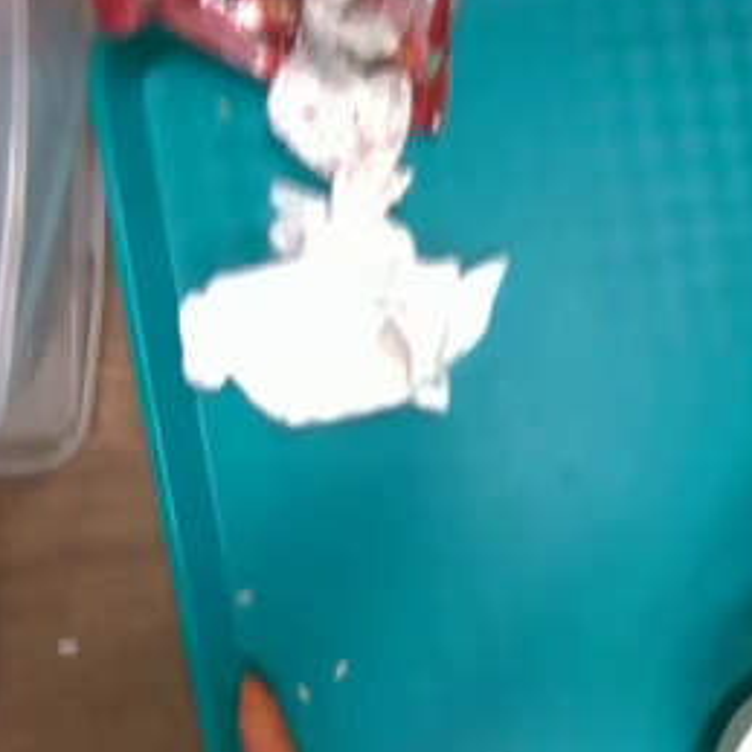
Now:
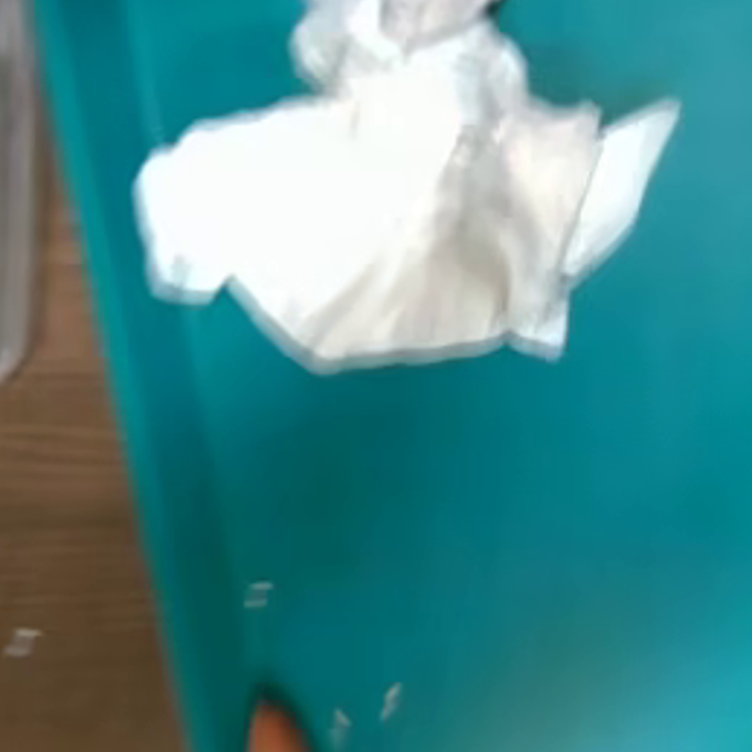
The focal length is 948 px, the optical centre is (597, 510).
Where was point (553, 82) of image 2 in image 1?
[432, 248]
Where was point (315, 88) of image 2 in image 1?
[286, 257]
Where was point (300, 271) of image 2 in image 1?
[278, 365]
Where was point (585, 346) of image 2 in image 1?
[459, 407]
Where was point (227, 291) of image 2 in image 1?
[231, 381]
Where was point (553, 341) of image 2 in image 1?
[440, 402]
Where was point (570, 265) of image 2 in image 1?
[447, 354]
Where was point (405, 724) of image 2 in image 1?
[350, 688]
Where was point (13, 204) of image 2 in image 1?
[84, 339]
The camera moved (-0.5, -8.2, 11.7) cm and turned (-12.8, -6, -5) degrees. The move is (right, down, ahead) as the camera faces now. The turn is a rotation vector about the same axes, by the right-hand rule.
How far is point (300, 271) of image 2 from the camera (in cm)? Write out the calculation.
In image 1: (278, 365)
Lens distortion: small
With the camera's turn undone = (278, 365) rotated by (12.8, 6, 5) degrees = (392, 120)
Disparity in y = 120 − 271 = -151 px
Pixels from centre = 120 − 510 = -390 px
Depth = (focal length × move down − pixels from centre × move ahead) / disparity = (948 × (-8.2) − (-390) × 11.7) / (-151) = (-7773.6 − (-4563)) / (-151) = -3210.6 / (-151) = 21.3 cm
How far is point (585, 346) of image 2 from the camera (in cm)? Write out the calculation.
In image 1: (459, 407)
Lens distortion: small
With the camera's turn undone = (459, 407) rotated by (12.8, 6, 5) degrees = (574, 178)
Disparity in y = 178 − 346 = -168 px
Pixels from centre = 178 − 510 = -332 px
Depth = (focal length × move down − pixels from centre × move ahead) / disparity = (948 × (-8.2) − (-332) × 11.7) / (-168) = (-7773.6 − (-3884.4)) / (-168) = -3889.2 / (-168) = 23.1 cm
